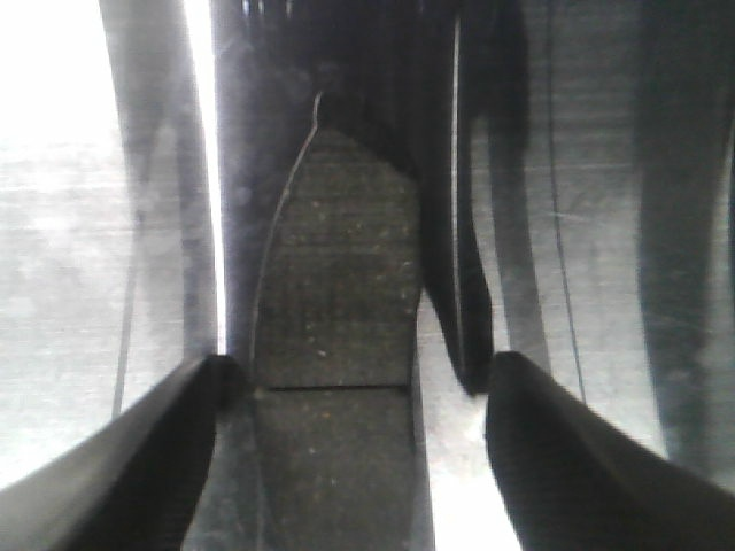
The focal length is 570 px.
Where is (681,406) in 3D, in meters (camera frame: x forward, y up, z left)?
(0.140, -0.039, -0.080)

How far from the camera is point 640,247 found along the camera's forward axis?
0.14m

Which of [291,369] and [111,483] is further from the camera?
[291,369]

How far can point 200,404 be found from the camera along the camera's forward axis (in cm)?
10.7

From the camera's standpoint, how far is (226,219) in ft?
0.43

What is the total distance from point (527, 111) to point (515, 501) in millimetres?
83

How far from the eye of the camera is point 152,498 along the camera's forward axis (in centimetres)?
8.6

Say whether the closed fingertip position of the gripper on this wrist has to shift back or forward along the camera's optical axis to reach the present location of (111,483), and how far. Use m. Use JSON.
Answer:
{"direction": "back", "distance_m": 0.048}

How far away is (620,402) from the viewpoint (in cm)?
13.9

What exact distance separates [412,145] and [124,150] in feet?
0.21

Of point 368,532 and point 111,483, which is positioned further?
point 368,532

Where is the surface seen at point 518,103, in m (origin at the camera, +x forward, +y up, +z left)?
(0.130, 0.033, -0.038)

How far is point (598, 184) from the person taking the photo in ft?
0.44

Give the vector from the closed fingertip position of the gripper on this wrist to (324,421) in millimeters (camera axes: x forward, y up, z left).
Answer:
(7, -8, 7)

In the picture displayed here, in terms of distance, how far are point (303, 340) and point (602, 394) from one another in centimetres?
7.4

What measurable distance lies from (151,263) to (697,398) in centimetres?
13.5

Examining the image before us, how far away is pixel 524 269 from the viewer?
134 mm

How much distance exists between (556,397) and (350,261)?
1.97 inches

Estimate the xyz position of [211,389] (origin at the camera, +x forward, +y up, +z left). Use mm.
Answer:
(116, -29, 29)

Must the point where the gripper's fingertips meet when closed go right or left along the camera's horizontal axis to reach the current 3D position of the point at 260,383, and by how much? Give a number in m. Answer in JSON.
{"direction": "left", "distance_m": 0.021}

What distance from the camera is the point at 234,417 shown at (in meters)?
0.14

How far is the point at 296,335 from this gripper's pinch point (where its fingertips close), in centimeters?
1.8

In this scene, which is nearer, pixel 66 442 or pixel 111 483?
pixel 111 483

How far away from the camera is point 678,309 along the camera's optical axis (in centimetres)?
13.7

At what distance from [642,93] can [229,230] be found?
0.10 m
